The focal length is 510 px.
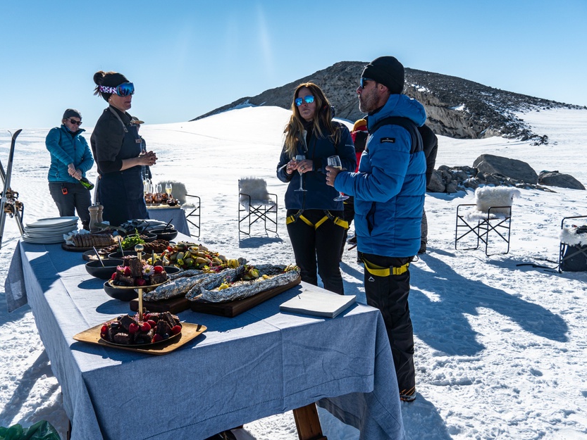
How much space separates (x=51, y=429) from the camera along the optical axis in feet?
7.14

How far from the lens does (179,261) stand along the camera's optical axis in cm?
271

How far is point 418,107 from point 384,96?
214 mm

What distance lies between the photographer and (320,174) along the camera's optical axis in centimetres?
375

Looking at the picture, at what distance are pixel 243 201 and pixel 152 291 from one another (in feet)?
26.0

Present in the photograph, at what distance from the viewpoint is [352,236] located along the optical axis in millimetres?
8955

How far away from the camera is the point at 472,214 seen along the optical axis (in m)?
8.33

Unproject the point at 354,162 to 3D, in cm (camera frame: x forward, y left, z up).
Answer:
(383, -46, 43)

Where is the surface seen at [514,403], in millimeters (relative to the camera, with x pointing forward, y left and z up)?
(3275, -1419, -1175)

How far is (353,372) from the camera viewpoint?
2161 mm

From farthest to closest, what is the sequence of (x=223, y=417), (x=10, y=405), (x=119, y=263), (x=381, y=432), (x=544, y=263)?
(x=544, y=263) → (x=10, y=405) → (x=119, y=263) → (x=381, y=432) → (x=223, y=417)

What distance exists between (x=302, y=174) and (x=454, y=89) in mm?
58964

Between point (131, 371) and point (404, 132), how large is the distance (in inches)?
74.1

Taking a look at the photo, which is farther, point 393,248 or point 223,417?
point 393,248

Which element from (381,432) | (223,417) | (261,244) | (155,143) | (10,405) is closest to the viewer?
(223,417)

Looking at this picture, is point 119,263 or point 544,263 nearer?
point 119,263

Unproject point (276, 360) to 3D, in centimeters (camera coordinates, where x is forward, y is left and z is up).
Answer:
(192, 6, -53)

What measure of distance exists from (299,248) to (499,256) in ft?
16.5

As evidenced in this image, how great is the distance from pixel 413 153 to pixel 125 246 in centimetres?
180

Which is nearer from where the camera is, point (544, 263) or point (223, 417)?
point (223, 417)

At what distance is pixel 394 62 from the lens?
9.66 feet

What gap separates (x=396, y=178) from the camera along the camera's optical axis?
2775 mm

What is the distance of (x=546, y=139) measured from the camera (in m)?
33.3
